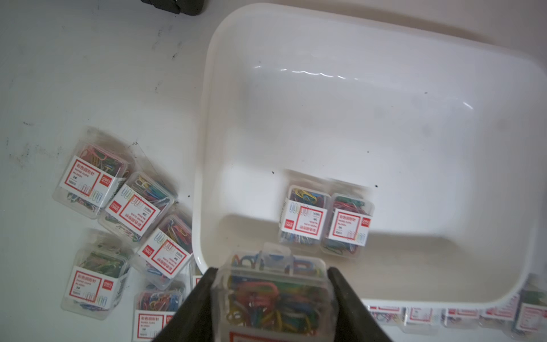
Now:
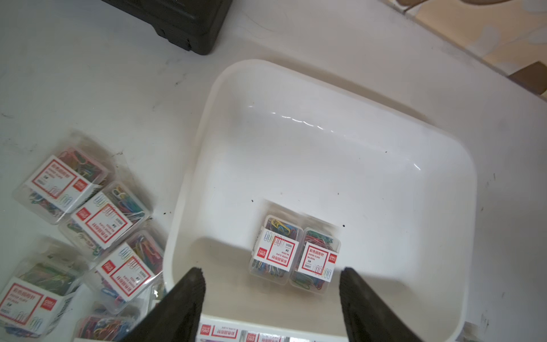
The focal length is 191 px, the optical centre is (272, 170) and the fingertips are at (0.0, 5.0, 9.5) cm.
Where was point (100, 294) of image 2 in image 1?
[147, 274]
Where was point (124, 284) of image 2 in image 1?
[164, 264]
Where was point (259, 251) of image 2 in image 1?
[285, 222]
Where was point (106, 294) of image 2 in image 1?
[153, 273]
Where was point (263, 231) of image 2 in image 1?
[287, 202]
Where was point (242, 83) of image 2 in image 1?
[242, 40]
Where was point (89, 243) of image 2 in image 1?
[127, 232]
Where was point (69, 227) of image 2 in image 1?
[107, 219]
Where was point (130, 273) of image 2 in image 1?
[168, 255]
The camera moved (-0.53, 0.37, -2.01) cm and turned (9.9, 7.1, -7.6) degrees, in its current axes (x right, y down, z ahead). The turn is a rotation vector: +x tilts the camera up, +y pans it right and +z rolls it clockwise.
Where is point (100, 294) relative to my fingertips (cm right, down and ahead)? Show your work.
Match in image 1: (147, 274)
Lens distortion: small, but non-square pixels can throw off triangulation
Depth by eye ≈ 19.9 cm
Right of the camera ≈ -18.1 cm
Down from the camera ≈ 12.2 cm
Offset = (right, down, depth) - fingertips = (-18.1, 12.2, 19.9) - (0.0, 5.0, 9.5) = (-18.1, 7.2, 10.4) cm
Is that point where the fingertips would close? no
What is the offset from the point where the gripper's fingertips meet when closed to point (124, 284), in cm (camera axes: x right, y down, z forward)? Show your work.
Match in image 1: (164, 264)
Lens distortion: small, but non-square pixels can throw off triangulation
Depth by eye ≈ 19.9 cm
Right of the camera ≈ -15.6 cm
Down from the camera ≈ 11.1 cm
Offset = (right, down, depth) - fingertips = (-15.6, 11.1, 19.9) - (0.0, 5.0, 9.5) = (-15.6, 6.1, 10.4) cm
Is that point where the fingertips would close? no
